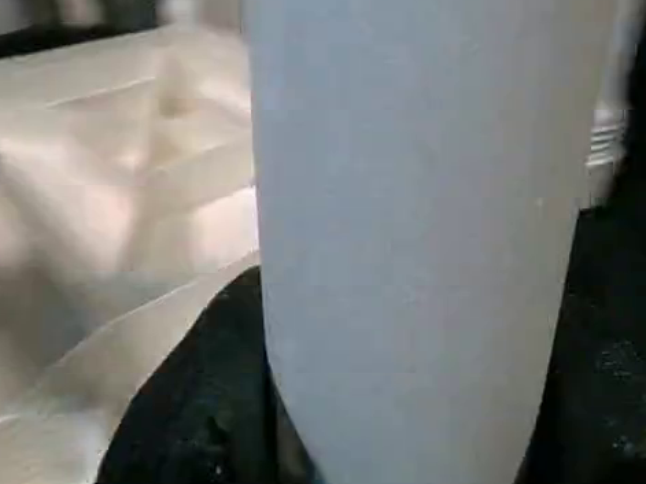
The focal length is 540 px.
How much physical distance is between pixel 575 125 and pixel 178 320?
197mm

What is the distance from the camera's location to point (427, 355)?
6.5 cm

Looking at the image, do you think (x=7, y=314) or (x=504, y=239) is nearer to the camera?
(x=504, y=239)

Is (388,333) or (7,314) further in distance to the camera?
(7,314)

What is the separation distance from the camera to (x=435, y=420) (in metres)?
0.069

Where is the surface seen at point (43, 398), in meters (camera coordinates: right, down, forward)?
(-0.104, 0.059, 0.207)

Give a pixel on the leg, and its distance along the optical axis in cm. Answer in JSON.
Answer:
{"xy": [419, 185], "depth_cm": 5.9}

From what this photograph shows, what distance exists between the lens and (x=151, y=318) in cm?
23.2

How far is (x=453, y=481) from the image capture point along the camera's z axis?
2.85 inches

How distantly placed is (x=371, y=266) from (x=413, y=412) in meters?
0.020

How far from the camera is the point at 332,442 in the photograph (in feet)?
0.240

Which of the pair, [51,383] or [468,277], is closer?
[468,277]

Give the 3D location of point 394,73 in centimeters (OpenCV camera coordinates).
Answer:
(0.7, -1.7, 5.5)

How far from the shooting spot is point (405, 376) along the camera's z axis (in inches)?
2.62

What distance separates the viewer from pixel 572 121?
60 millimetres

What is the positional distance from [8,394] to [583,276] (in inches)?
10.66

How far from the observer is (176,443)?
0.063 m

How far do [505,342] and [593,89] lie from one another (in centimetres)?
3.2
